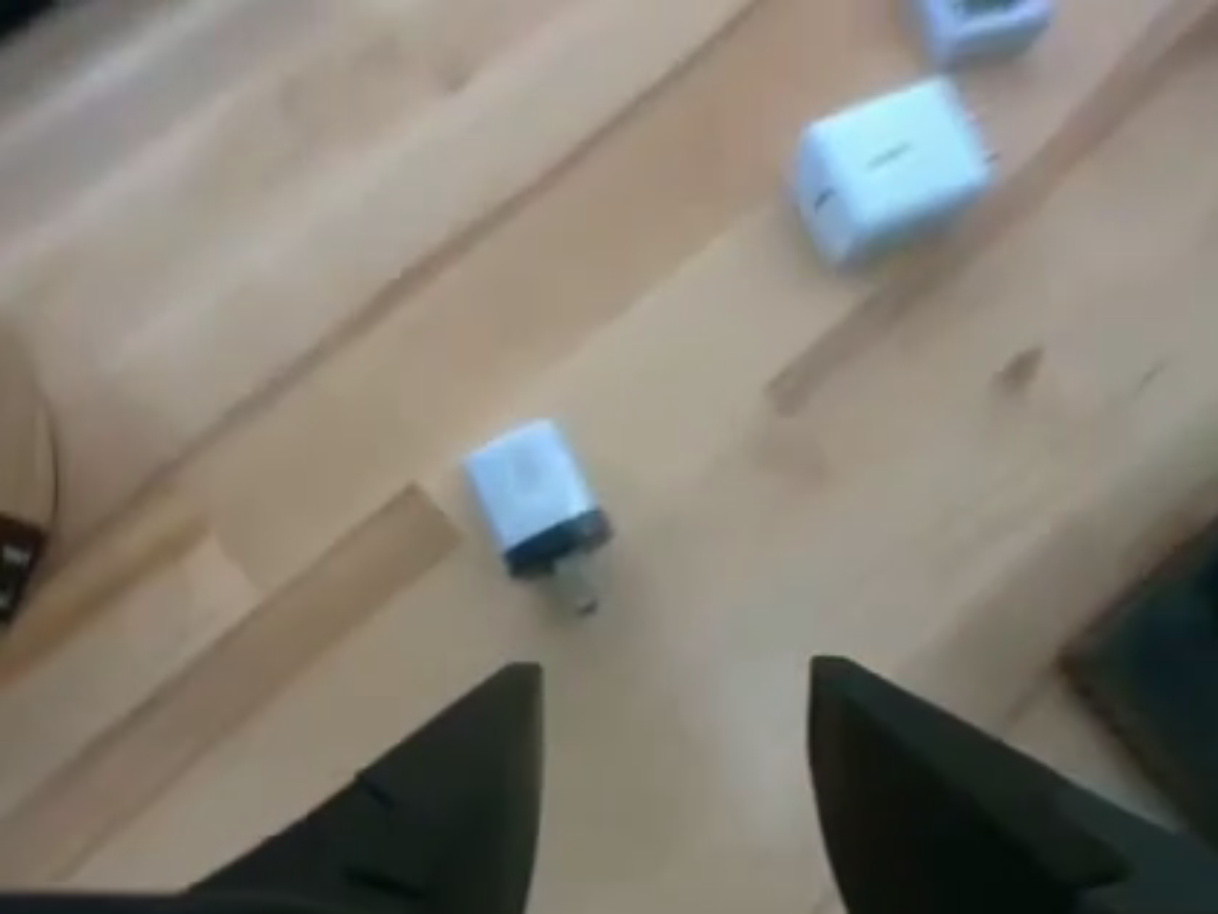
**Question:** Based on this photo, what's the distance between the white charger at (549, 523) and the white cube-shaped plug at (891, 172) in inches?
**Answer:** 5.4 inches

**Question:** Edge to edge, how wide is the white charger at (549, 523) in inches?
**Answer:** 1.1 inches

